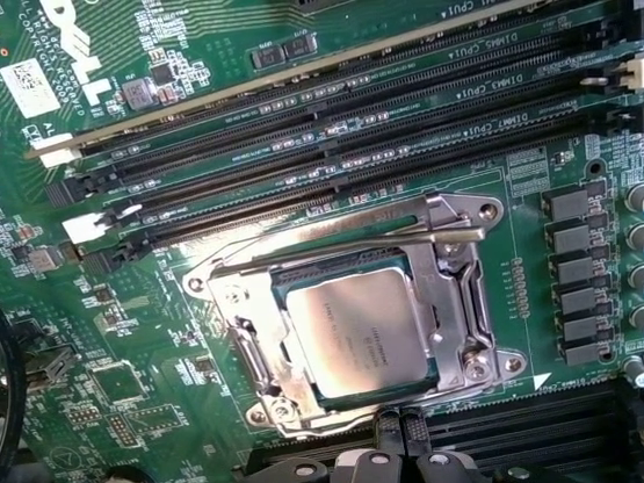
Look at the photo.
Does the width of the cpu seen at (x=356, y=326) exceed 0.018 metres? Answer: Yes
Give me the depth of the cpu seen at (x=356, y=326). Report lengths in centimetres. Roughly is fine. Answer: About 15 centimetres
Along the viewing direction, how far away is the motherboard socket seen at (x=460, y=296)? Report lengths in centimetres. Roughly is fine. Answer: About 14 centimetres
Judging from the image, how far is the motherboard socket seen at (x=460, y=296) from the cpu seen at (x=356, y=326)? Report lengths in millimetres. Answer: About 34 millimetres
